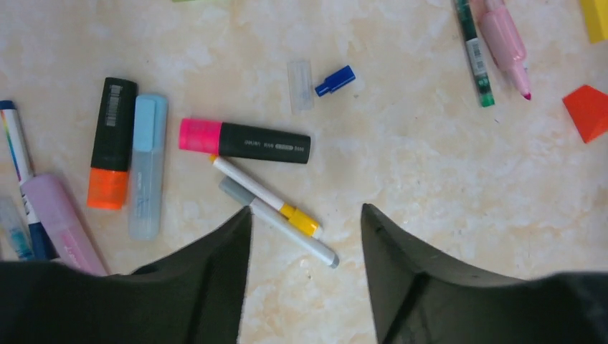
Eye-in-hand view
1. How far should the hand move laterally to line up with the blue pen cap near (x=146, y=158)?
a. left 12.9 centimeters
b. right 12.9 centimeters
a
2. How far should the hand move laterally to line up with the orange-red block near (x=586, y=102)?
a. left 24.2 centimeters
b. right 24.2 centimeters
b
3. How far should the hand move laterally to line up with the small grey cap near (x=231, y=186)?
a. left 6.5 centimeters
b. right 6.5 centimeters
a
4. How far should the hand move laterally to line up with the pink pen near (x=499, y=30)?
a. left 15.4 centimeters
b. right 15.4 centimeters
b
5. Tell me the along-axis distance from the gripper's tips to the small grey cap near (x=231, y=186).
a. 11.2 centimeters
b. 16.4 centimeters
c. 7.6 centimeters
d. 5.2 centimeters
c
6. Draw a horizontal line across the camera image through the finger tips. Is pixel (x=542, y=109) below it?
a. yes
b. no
b
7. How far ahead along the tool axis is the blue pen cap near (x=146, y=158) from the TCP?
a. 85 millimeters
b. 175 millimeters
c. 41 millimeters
a
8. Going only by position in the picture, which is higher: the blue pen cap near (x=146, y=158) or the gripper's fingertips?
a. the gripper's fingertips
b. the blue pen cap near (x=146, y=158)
b
